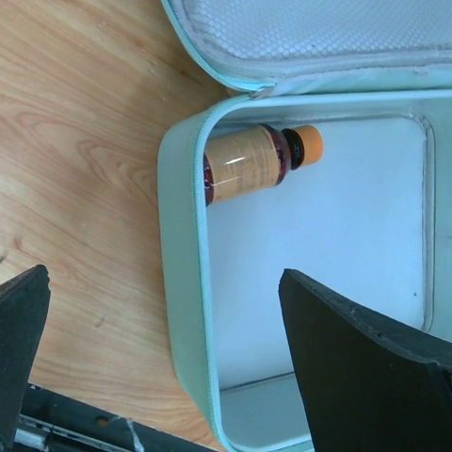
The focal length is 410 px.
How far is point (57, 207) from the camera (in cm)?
28.1
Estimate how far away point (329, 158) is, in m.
0.324
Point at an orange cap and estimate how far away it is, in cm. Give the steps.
Position in the image: (308, 132)
Edge pixels: (306, 125), (314, 162)
Apparent size = sqrt((314 - 306)^2 + (162 - 125)^2) = 38 px
Physical size ≈ 2.6 cm
Distance from the camera = focal length * physical size / apparent size = 410 * 2.6 / 38 = 28.1 cm
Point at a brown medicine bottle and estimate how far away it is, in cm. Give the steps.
Position in the image: (252, 155)
Edge pixels: (251, 128), (268, 187)
Apparent size = sqrt((268 - 251)^2 + (187 - 128)^2) = 61 px
Physical size ≈ 4.0 cm
Distance from the camera = focal length * physical size / apparent size = 410 * 4.0 / 61 = 26.9 cm
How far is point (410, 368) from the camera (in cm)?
7.2
